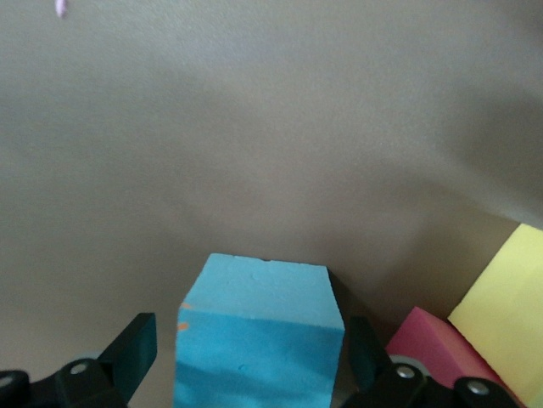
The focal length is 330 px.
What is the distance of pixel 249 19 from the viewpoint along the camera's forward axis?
0.151m

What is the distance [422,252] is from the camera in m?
0.173

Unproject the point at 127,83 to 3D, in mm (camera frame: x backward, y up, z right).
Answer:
(-159, 60, -71)

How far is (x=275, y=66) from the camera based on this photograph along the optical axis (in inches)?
6.11

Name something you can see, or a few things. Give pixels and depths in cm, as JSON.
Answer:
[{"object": "blue block", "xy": [254, 340], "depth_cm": 12.1}]

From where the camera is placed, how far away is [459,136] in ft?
0.523

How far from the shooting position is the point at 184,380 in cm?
12.5

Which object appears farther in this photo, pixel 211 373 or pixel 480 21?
pixel 480 21

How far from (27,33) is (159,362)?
18.4 cm

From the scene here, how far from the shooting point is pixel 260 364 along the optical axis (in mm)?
123

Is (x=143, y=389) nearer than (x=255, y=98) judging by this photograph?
No

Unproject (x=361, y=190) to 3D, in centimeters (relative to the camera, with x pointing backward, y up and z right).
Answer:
(-16.7, 0.9, 4.4)

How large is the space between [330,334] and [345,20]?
0.136 m

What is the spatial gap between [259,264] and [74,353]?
12.6cm

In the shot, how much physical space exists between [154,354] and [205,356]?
0.041 metres

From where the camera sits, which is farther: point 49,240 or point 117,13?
point 49,240

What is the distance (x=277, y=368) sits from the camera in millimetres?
123

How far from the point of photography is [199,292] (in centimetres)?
13.3
